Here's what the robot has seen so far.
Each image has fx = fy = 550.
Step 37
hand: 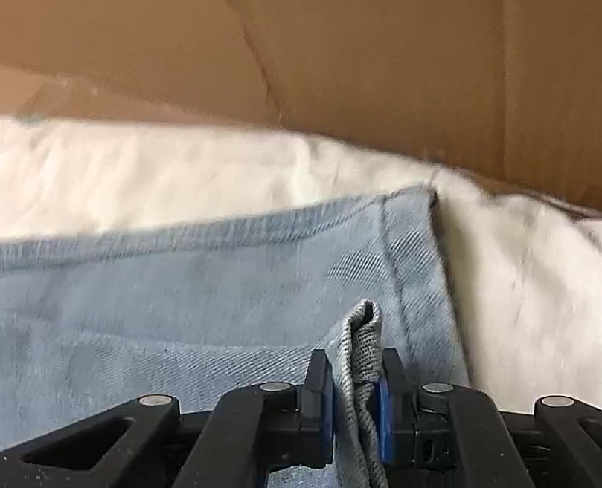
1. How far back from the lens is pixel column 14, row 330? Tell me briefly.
Roughly 217 millimetres.
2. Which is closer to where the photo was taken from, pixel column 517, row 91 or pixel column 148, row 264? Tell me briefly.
Pixel column 517, row 91 is the nearer one.
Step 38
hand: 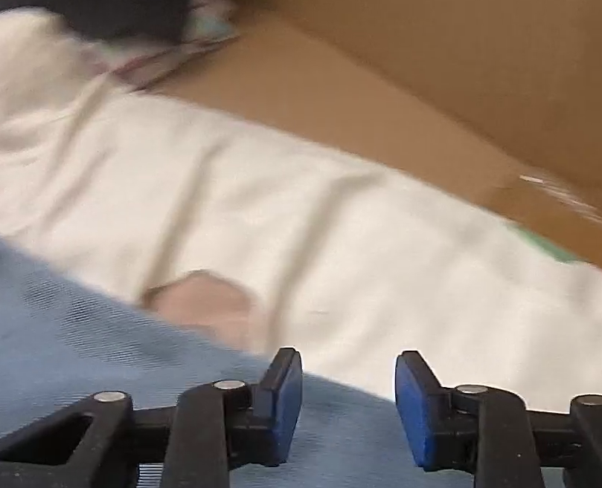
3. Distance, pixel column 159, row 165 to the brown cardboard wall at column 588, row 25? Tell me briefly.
~238 millimetres
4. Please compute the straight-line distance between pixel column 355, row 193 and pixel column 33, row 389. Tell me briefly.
Around 182 millimetres, point to point.
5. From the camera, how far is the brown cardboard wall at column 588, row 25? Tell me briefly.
Close to 216 millimetres.
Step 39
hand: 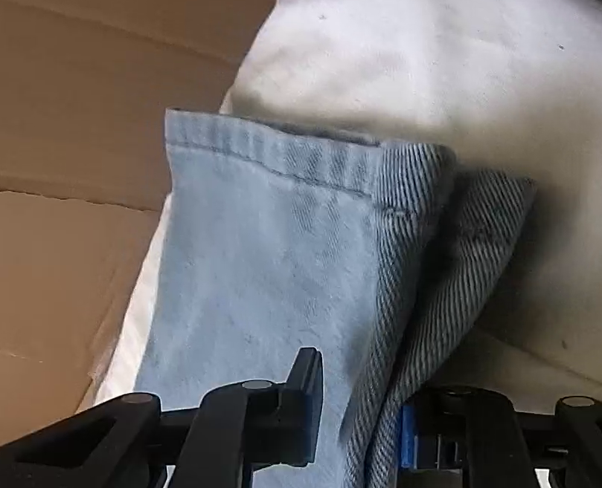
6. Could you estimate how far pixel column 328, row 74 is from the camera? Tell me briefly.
About 204 millimetres.
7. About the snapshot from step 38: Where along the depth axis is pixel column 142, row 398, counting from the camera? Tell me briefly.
Roughly 204 millimetres from the viewpoint.
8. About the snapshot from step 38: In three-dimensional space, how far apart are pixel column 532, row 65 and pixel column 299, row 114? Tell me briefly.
Around 167 millimetres, point to point.
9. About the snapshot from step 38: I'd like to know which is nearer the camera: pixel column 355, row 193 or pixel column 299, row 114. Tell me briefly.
Looks like pixel column 355, row 193.
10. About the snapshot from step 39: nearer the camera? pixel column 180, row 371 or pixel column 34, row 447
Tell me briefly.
It's pixel column 34, row 447.
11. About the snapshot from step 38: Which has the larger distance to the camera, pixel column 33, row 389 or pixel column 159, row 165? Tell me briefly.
The more distant is pixel column 159, row 165.
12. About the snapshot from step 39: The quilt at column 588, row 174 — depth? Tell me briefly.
That's 115 millimetres.
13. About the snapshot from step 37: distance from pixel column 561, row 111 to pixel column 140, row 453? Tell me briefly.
177 millimetres or so.
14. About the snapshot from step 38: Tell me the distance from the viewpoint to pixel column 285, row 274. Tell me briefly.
I'd estimate 249 millimetres.
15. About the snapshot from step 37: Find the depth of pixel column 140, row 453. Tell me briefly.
Looks like 73 millimetres.
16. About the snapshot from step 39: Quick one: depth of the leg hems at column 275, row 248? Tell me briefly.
The camera is 179 millimetres from the leg hems at column 275, row 248.
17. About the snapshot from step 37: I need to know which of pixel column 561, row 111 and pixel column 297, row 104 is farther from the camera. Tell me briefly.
Pixel column 297, row 104 is deeper.
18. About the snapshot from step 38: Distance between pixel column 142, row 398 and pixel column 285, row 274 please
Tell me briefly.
My estimate is 86 millimetres.
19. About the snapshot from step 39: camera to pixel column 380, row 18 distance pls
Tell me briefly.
Pixel column 380, row 18 sits about 181 millimetres away.
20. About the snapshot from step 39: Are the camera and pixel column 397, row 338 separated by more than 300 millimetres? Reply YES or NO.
NO
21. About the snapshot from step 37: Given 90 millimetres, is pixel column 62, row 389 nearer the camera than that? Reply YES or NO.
NO
